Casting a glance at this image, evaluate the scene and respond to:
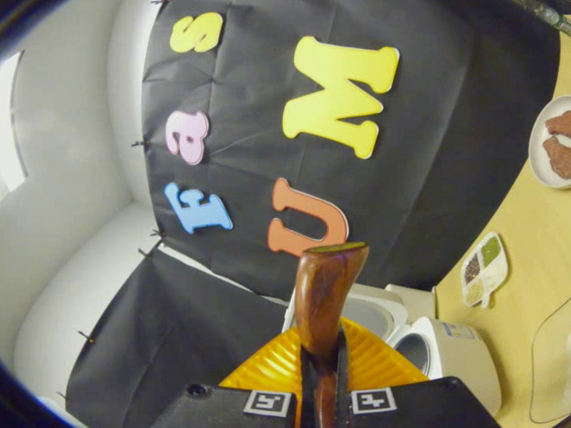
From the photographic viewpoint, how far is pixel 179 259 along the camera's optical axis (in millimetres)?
1145

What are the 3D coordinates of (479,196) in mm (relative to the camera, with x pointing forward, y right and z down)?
(529, 521, -61)

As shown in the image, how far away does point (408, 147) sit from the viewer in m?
0.58

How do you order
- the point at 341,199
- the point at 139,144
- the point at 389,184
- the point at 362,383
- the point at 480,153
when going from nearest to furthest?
the point at 362,383
the point at 480,153
the point at 389,184
the point at 341,199
the point at 139,144

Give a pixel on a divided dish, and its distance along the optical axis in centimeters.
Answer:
(483,268), 42.0 centimeters

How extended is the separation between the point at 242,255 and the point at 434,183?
0.75 meters

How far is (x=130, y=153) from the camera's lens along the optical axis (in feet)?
5.63

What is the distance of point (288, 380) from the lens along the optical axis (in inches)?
3.03

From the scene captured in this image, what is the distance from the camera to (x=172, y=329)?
1.07 m

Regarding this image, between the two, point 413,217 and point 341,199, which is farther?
point 341,199

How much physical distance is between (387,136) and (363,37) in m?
0.32

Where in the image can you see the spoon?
[323, 299]

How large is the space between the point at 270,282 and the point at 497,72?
1.09 metres

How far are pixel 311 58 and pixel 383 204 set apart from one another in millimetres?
520

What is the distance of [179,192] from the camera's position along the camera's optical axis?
3.294 feet

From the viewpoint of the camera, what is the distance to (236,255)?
989mm

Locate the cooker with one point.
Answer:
(453, 355)

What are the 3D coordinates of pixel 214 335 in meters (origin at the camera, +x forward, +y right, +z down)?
(1.076, -0.376, 0.676)

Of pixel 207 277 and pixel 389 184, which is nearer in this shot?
pixel 389 184

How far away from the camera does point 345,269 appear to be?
0.10m
